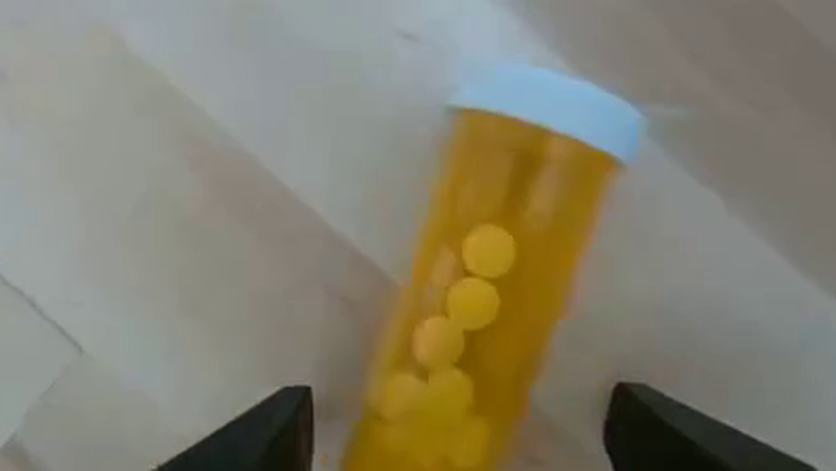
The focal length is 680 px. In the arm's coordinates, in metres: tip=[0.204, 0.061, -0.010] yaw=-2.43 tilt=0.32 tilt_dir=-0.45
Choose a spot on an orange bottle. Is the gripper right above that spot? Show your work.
Orange bottle: at (484, 316)
Where the gripper would land: (470, 412)
Error right in the image ≈ 0.002 m
Error up in the image ≈ 0.017 m
Image right, in the arm's axes = (cos(yaw), sin(yaw)) = (cos(-2.43), sin(-2.43)) = (-0.757, -0.653)
Image up, in the arm's axes = (-sin(yaw), cos(yaw)) = (0.653, -0.757)
Move = error right × image right + error up × image up = 0.002 × (-0.757, -0.653) + 0.017 × (0.653, -0.757) = (0.010, -0.014) m
New position = tip + move = (0.204, 0.061) + (0.010, -0.014) = (0.214, 0.047) m
Length of the move = √(0.010² + (-0.014)²) = 0.017 m
Lined up (within 0.02 m)? 0.017 < 0.02, so yes
